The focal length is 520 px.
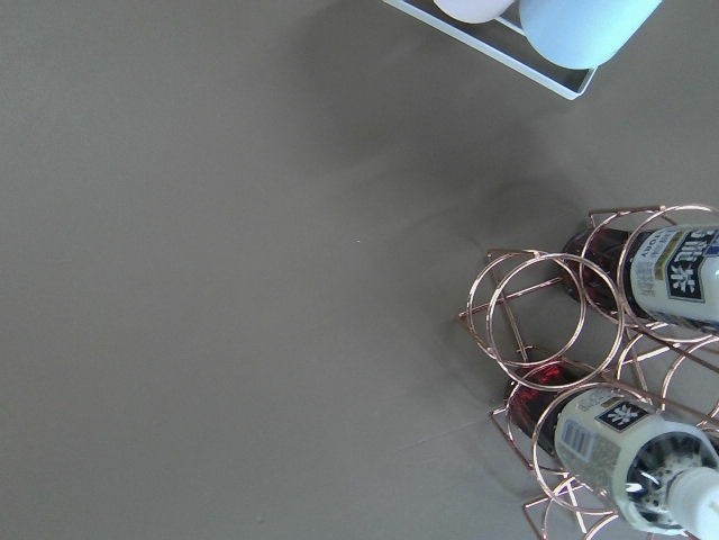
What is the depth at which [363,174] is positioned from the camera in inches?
16.96

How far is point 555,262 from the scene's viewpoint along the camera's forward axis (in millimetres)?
435

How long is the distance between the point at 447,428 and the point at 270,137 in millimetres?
286

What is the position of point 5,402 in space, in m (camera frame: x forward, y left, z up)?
(0.441, 0.301, -0.110)

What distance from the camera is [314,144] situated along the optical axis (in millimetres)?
429

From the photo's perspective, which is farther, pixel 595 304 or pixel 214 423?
pixel 214 423

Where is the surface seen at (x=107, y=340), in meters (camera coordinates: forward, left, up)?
(0.439, 0.212, -0.056)

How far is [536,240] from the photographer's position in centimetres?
43.7

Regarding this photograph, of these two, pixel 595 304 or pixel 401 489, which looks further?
pixel 401 489

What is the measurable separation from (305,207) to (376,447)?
21.3 cm

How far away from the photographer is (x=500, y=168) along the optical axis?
43.2cm

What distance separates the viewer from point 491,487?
45.3cm

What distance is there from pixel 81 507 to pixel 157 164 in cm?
30.2

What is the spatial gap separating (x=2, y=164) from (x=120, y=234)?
111 mm

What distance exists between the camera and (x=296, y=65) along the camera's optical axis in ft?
1.389

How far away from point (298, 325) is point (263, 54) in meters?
0.223

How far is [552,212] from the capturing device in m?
0.435

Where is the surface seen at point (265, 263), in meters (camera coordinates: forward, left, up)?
(0.436, 0.079, 0.008)

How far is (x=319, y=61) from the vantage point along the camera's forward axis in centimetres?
42.3

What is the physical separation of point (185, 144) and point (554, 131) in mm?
302
